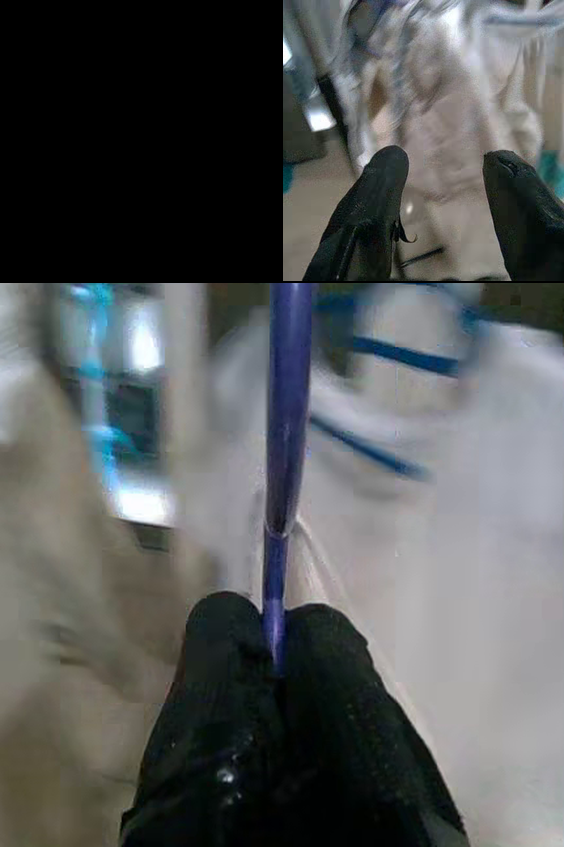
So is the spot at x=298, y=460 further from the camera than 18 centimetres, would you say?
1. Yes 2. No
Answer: 2
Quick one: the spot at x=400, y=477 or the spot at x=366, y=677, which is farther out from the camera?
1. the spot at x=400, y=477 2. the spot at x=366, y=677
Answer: 1
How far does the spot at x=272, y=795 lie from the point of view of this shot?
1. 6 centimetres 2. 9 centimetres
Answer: 1
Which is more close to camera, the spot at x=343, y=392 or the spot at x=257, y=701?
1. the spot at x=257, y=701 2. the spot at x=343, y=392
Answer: 1
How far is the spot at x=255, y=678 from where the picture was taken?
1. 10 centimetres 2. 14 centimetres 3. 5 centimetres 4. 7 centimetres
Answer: 4
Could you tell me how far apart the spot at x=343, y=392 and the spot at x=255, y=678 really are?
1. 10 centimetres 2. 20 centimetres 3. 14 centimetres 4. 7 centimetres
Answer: 2
